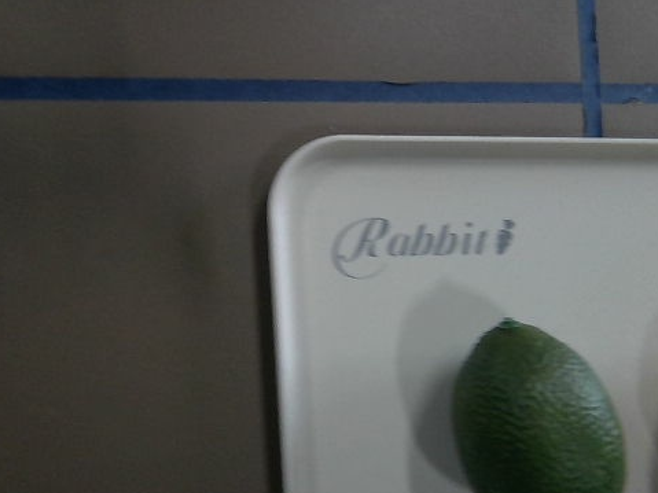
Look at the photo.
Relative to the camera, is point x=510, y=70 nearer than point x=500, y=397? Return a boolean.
False

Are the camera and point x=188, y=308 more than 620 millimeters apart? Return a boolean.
False

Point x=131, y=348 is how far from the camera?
277 millimeters.

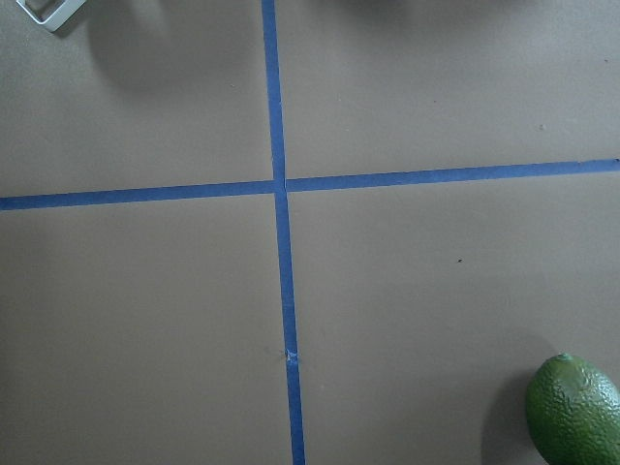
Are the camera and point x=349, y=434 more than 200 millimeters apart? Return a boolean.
True

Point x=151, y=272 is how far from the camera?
349 millimeters.

